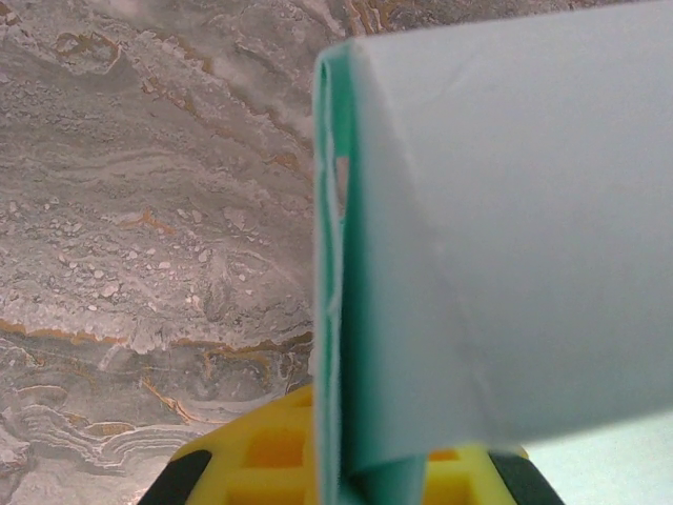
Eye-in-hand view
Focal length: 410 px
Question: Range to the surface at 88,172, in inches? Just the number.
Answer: 6.3

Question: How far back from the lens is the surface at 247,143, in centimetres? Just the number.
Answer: 17.8

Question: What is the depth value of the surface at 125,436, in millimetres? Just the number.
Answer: 167

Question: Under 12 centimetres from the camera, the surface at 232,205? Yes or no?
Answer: No.

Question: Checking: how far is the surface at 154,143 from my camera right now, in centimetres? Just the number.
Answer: 16.7

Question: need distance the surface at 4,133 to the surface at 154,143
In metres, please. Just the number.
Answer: 0.051

